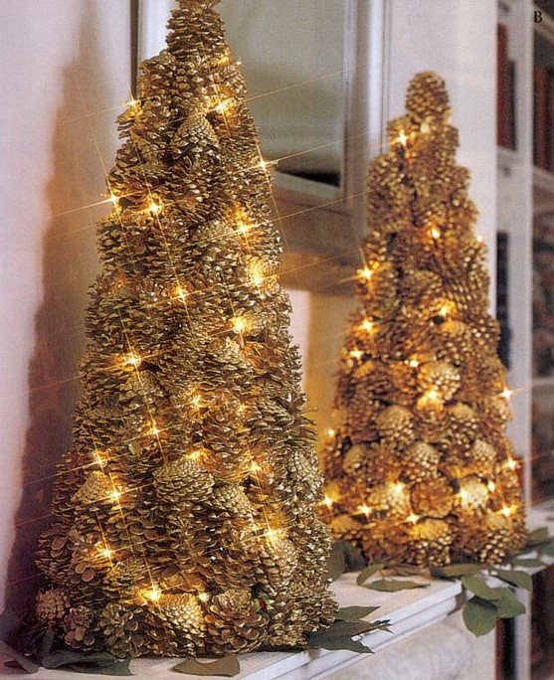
Question: Taking depth into account, what's the distance between the gilded pinecone christmas tree at [423, 367] and the green leaf at [210, 667]? Answer in feet. Number only.
Answer: 1.9

Question: From this vantage point, how far off is the gold painted pinecone at [234, 623]? Answer in feet. Number only.
Answer: 4.1

Question: depth from camera for the gilded pinecone christmas tree at [423, 367]
Answer in feet. Number only.
Answer: 5.5

Question: What's the z-distance of pixel [67, 320] from the camera? Answer in feet. Number only.
Answer: 4.6

Question: So how far away from us is the magnolia leaf at [87, 662] in this picture? Answer in feet. Number only.
Answer: 4.1

Question: Would the green leaf at [210, 667] be more than 1.6 feet from the camera in this shot?
Answer: yes

